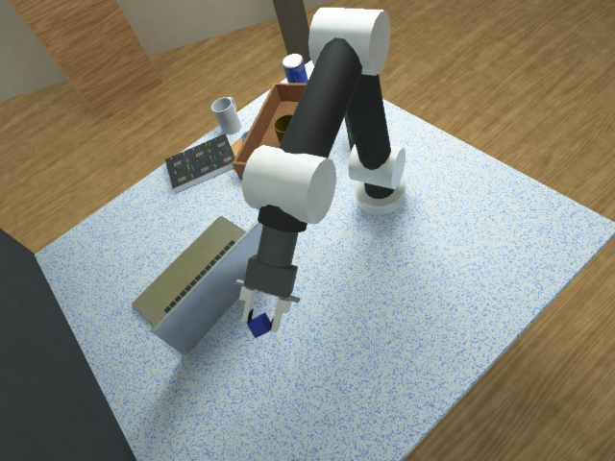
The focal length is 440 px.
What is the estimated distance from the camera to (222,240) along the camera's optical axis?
4.153 ft

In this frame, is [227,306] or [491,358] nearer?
[491,358]

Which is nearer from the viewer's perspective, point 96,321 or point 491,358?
point 491,358

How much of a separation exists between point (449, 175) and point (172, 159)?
0.892 m

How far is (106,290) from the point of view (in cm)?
126.7

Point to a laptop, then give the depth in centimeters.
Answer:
(207, 292), 99.0 centimeters

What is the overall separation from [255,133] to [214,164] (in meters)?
0.165

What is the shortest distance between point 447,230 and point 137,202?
3.179 ft

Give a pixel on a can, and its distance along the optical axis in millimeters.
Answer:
[295, 69], 1519 millimeters

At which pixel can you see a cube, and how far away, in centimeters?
[259,326], 76.8 centimeters

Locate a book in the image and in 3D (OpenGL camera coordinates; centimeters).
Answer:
(200, 163), at (-35.1, 21.9, -145.2)

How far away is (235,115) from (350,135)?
430 millimetres

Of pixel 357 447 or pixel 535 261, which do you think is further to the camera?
pixel 535 261

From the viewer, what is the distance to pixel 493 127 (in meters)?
2.530

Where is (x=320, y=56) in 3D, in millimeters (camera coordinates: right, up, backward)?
(23, 307, -780)

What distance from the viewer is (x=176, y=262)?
125.5 cm

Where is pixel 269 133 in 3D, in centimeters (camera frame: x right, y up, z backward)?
(-12.8, 32.7, -149.8)

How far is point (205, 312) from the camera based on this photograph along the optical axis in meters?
1.043

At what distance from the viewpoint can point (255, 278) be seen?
75.3 centimetres

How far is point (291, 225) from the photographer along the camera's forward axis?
70.6 cm

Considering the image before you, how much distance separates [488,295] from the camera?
3.356 feet
